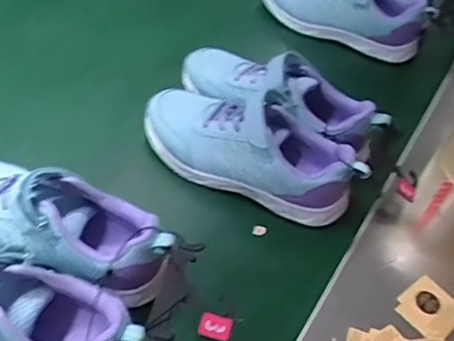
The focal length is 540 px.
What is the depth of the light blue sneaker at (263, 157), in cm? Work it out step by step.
Edge pixels: (146, 103), (350, 182)
Real size across the line of sight ≈ 23.2 cm
Size in pixels = √((350 − 146)² + (182 − 103)²) = 219 px
Depth = focal length × real size ÷ size in pixels = 540 × 23.2 ÷ 219 = 57.2 cm
